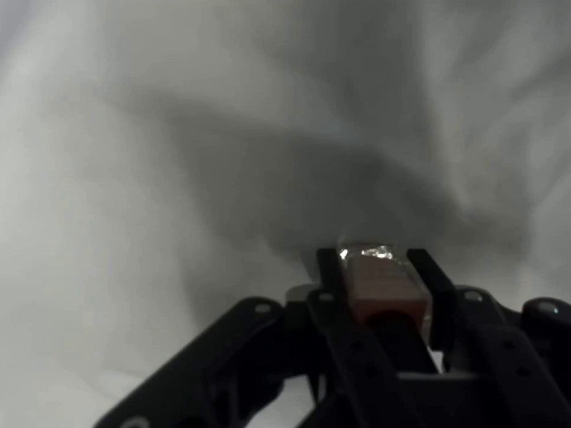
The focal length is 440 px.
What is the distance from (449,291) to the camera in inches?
5.15

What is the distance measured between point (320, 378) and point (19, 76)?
0.137 m

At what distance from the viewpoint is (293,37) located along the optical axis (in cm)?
14.8

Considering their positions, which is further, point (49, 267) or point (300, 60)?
point (49, 267)

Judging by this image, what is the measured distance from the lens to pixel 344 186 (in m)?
0.164

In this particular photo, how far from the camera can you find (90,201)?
0.163 metres

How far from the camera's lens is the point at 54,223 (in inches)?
6.51

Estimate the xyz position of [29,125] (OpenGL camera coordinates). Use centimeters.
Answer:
(-8.9, 3.1, -15.4)

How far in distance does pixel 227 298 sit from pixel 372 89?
0.098 meters

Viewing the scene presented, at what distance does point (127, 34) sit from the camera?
5.75 inches

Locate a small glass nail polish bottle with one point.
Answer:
[384, 283]

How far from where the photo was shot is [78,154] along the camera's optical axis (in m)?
0.157

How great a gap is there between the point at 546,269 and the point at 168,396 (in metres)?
0.160

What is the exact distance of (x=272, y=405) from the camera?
0.194 m

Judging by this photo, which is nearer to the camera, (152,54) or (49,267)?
(152,54)

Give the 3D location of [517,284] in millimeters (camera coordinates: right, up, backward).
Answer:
(97, -29, -180)

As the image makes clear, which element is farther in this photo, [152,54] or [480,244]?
[480,244]

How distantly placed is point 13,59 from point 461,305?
161mm
